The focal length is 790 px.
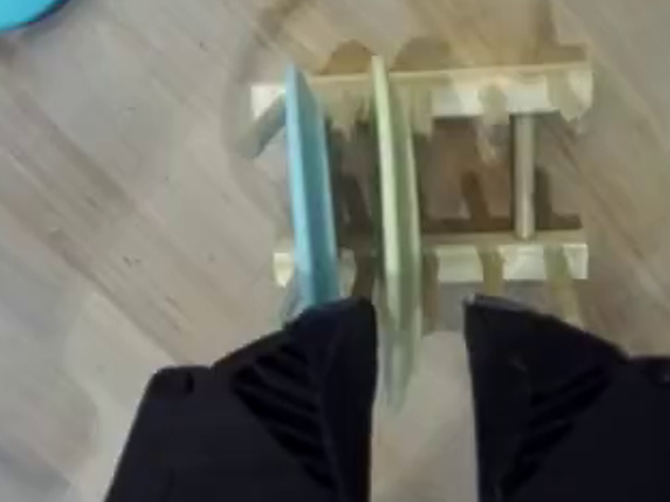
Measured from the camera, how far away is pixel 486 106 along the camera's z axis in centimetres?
28.3

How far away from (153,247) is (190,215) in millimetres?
23

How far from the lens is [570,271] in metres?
0.305

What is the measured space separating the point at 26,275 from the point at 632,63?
0.880ft

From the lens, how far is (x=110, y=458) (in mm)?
392

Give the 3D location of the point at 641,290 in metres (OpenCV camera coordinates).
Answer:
(0.129, 0.017, 0.320)

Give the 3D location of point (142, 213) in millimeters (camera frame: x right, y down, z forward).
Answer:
(-80, -16, 339)

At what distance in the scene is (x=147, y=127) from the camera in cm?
32.5

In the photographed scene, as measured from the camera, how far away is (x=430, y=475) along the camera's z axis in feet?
1.216

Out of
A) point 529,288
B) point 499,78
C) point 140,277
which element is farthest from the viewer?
point 140,277

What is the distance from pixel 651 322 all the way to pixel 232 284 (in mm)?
181

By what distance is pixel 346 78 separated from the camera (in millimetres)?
292

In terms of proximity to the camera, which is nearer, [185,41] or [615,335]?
[185,41]

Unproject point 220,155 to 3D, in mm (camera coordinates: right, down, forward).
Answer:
(-46, -39, 324)

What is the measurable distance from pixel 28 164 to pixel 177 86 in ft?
0.240

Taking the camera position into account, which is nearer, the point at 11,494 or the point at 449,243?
the point at 449,243

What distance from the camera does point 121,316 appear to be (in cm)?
36.0

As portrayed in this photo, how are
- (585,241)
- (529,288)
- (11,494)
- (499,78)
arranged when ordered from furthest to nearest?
(11,494)
(529,288)
(585,241)
(499,78)

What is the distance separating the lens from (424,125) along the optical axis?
0.941 feet

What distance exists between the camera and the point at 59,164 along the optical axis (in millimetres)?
336

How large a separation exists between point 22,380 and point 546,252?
9.76 inches

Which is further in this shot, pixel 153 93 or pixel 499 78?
pixel 153 93

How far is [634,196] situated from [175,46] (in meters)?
0.189
